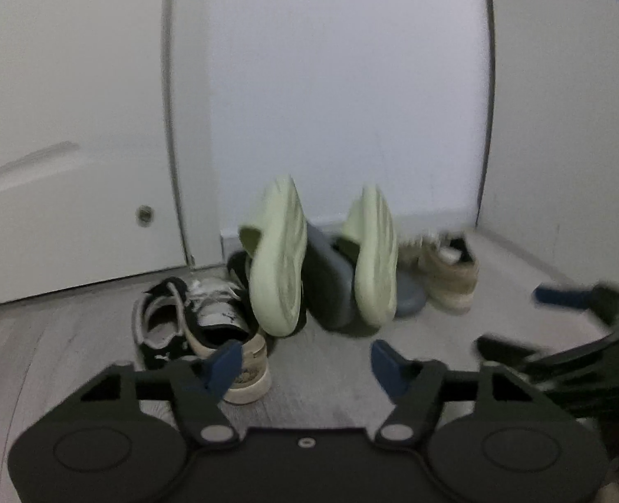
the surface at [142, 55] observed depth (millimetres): 378
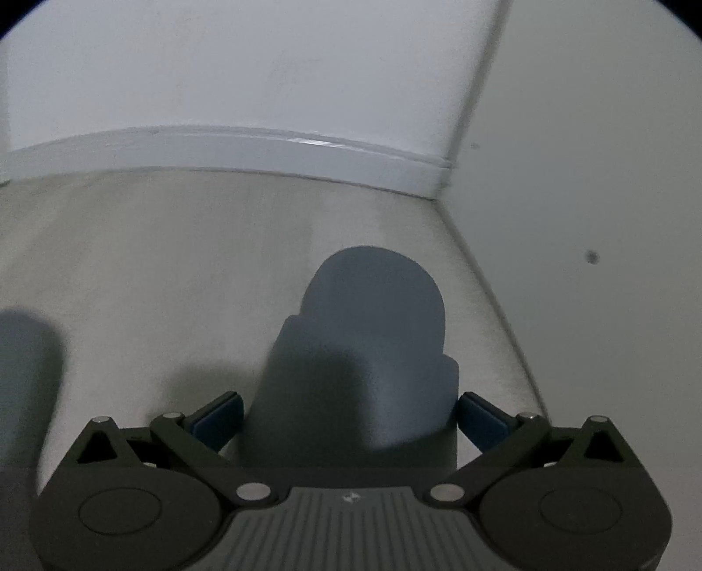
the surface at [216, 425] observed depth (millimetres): 94
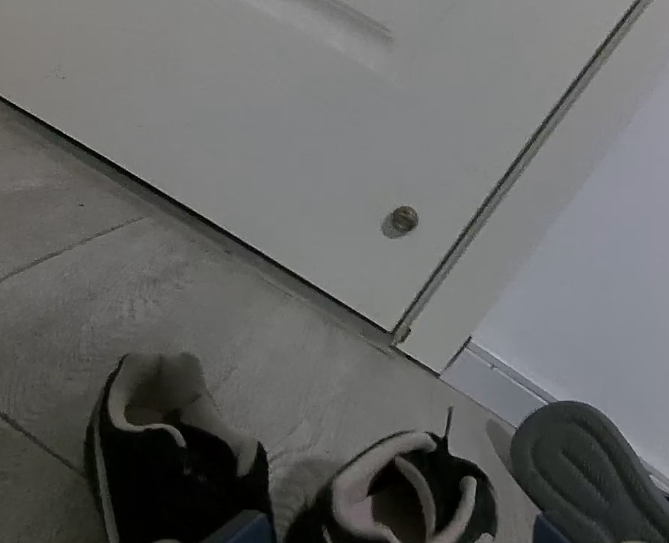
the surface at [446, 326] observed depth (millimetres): 642
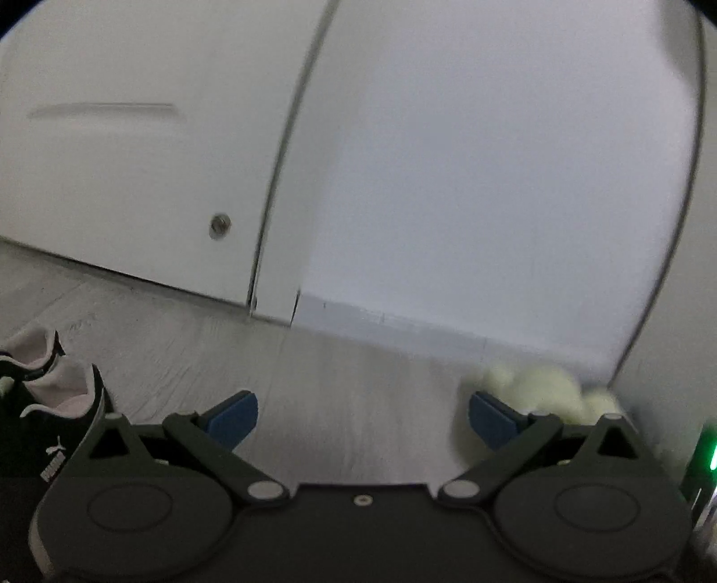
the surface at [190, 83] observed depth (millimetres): 345
